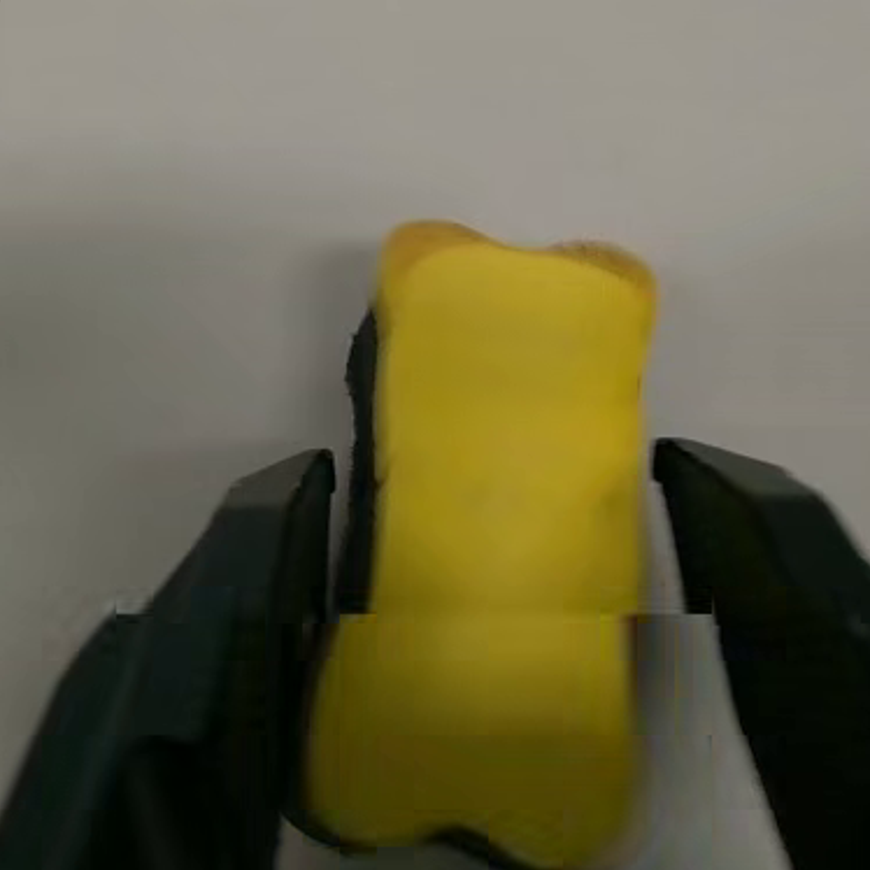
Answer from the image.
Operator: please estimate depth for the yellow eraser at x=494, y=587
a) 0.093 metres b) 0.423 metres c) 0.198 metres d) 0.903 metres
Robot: a) 0.093 metres
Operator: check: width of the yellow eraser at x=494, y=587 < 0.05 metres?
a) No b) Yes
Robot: b) Yes
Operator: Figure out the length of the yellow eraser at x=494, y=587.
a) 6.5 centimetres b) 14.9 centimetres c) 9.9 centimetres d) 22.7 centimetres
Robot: a) 6.5 centimetres
